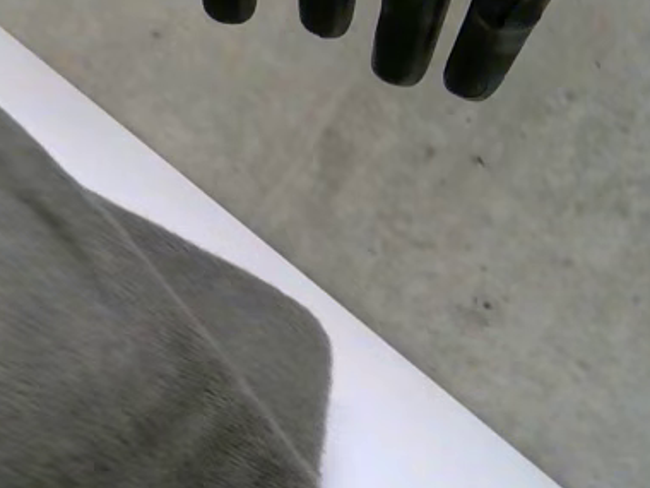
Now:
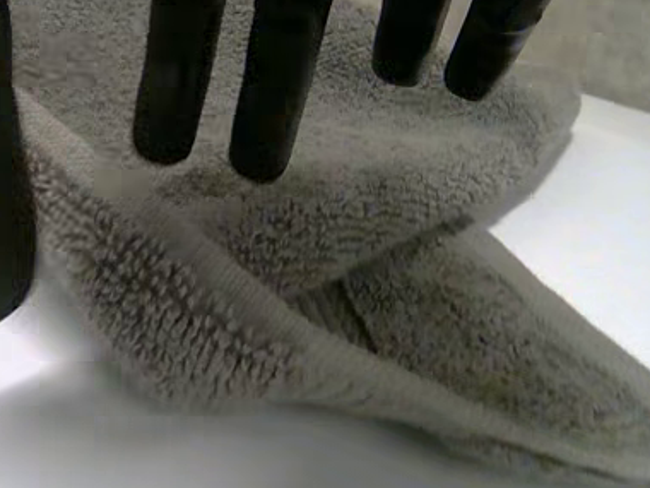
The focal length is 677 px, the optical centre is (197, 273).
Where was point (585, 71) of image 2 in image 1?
[352, 287]
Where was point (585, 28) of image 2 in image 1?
[361, 248]
